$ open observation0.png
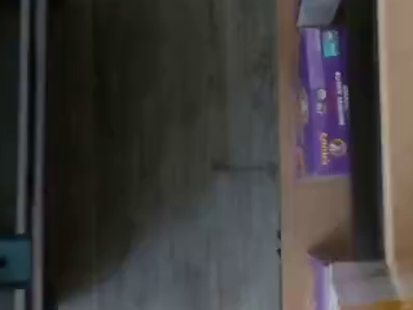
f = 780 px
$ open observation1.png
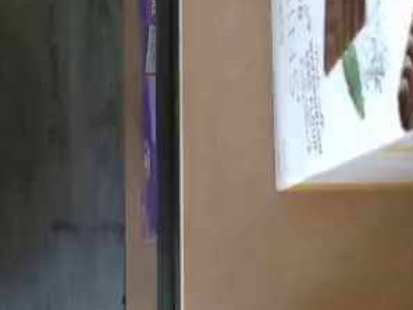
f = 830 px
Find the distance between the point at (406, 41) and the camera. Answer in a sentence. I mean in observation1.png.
The point at (406, 41) is at a depth of 14.4 centimeters.
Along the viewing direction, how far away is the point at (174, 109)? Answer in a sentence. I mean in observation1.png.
Relative to the camera, the point at (174, 109) sits at a depth of 28.0 centimeters.
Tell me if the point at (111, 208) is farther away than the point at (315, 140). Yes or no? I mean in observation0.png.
Yes.
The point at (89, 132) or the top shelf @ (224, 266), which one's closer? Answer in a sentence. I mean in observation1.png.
The nearer to the camera, of the top shelf @ (224, 266) and the point at (89, 132), is the top shelf @ (224, 266).
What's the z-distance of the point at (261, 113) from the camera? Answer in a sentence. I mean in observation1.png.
From the lens, the point at (261, 113) is about 26.3 centimeters away.
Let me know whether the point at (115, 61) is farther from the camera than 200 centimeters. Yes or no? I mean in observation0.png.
No.
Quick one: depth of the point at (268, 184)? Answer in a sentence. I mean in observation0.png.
The distance between the lens and the point at (268, 184) is 99.8 centimeters.
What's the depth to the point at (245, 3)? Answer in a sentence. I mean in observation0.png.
From the lens, the point at (245, 3) is about 101.9 centimeters away.
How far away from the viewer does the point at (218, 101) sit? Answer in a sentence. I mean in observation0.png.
From where the picture was taken, the point at (218, 101) is about 100.9 centimeters away.
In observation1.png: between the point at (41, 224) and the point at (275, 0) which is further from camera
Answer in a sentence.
Comparing the point at (275, 0) and the point at (41, 224), the more distant object is the point at (41, 224).
